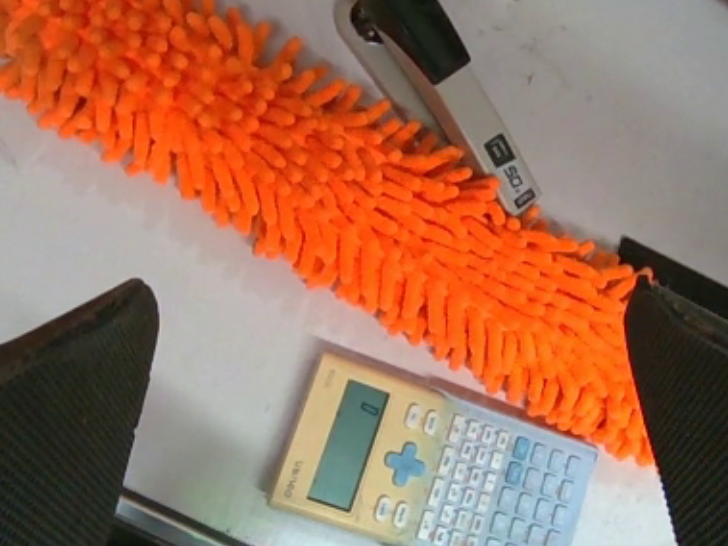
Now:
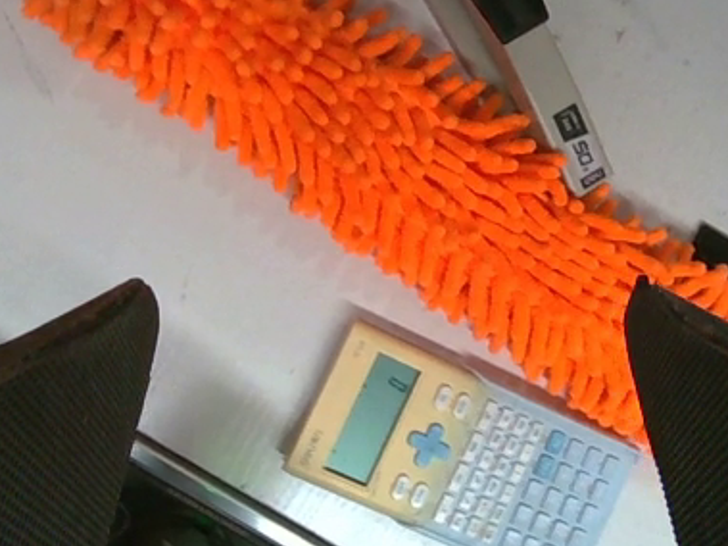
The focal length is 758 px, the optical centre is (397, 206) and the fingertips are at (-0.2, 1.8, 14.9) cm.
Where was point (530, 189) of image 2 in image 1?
[471, 212]
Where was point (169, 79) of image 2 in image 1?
[134, 138]
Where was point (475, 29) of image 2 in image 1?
[406, 77]
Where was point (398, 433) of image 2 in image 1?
[375, 455]
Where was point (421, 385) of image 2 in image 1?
[391, 406]
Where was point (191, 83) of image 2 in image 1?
[155, 139]
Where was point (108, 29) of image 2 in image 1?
[75, 96]
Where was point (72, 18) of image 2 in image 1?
[39, 87]
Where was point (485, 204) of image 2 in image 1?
[432, 229]
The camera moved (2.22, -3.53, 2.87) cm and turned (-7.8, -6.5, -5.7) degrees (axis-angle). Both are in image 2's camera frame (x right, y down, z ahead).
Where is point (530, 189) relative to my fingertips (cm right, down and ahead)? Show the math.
Match in image 1: (471, 212)
Lens distortion: small
Corrected for the turn = (471, 212) rotated by (7.8, 6.5, 5.7) degrees = (564, 119)
Parallax in y = 119 − 189 = -70 px
Pixels from centre = 119 − 206 = -87 px
Depth = (focal length × move down − pixels from centre × move ahead) / parallax = (758 × (-3.53) − (-87) × 2.87) / (-70) = (-2675.74 − (-249.69)) / (-70) = -2426.05 / (-70) = 34.7 cm
Right of the camera = (x − centre x) × depth / focal length = (530 − 397) × 34.7 / 758 = 6.1 cm
Down from the camera = (y − centre y) × depth / focal length = (189 − 206) × 34.7 / 758 = -0.8 cm
From the fingertips = (right, down, depth) − fingertips = (6.1, -0.8, 34.7) − (-0.2, 1.8, 14.9) = (6.3, -2.6, 19.8) cm
Would closing now pinch that exact spot? no
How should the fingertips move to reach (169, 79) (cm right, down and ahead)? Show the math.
Match in image 1: (134, 138)
Lens distortion: small
Corrected for the turn = (134, 138) rotated by (7.8, 6.5, 5.7) degrees = (235, 14)
Parallax in x = 235 − 169 = 66 px
Pixels from centre = 235 − 397 = -162 px
Depth = (focal length × move right − pixels from centre × move ahead) / parallax = (758 × 2.22 − (-162) × 2.87) / 66 = (1682.76 − (-464.94)) / 66 = 2147.7 / 66 = 32.5 cm
Right of the camera = (x − centre x) × depth / focal length = (169 − 397) × 32.5 / 758 = -9.8 cm
Down from the camera = (y − centre y) × depth / focal length = (79 − 206) × 32.5 / 758 = -5.4 cm
From the fingertips = (right, down, depth) − fingertips = (-9.8, -5.4, 32.5) − (-0.2, 1.8, 14.9) = (-9.6, -7.2, 17.6) cm
Would closing now pinch that exact spot? no
